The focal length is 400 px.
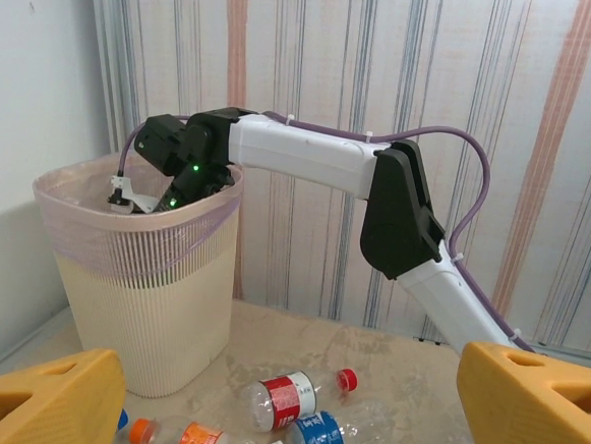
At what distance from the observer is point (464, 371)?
9.2 centimetres

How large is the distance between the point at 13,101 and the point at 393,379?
30.57 inches

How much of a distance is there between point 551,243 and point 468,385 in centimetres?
70.8

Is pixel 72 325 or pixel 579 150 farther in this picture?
pixel 72 325

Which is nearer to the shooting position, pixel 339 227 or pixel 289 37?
pixel 289 37

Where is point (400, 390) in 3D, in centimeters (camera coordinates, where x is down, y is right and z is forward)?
(26.2, 16.3, 62.2)

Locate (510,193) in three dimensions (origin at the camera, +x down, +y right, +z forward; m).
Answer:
(-0.047, 0.358, 0.668)

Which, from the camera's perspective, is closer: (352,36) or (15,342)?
(352,36)

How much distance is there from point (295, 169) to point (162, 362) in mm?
336

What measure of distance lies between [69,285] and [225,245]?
225mm

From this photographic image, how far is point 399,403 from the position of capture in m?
0.60

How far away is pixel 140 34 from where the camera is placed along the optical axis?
734 millimetres

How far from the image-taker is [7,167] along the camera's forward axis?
0.65m

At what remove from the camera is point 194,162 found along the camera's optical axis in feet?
1.57

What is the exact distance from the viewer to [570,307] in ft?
2.33

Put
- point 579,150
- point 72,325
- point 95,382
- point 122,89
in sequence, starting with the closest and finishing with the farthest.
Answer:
point 95,382 < point 579,150 < point 72,325 < point 122,89

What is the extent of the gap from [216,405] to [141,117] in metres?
0.57

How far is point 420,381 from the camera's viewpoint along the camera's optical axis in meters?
0.64

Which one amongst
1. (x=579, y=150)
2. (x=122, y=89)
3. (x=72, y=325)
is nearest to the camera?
(x=579, y=150)

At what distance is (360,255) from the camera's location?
78.0 centimetres

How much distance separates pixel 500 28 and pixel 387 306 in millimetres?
519

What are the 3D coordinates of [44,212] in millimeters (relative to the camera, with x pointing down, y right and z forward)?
(-12, -324, 497)

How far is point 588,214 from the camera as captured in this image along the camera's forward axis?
647 millimetres
